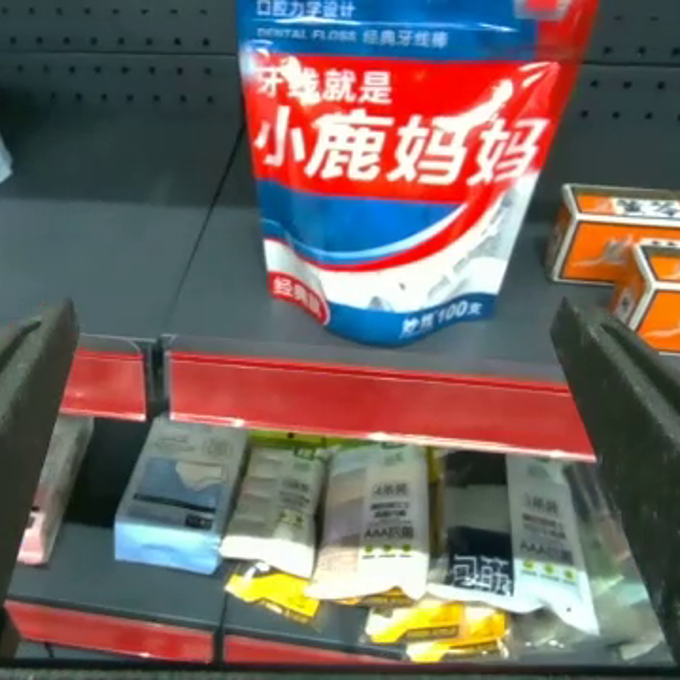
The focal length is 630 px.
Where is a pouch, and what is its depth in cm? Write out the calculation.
Location: (397, 161)
Edges: (254, 172), (541, 172)
Size in the image = 541 − 254 = 287 px
Real size ≈ 13.6 cm
Distance = focal length × real size / size in the image = 630 × 13.6 / 287 = 29.9 cm
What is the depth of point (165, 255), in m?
0.409
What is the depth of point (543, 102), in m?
0.269
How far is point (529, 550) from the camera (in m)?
0.575
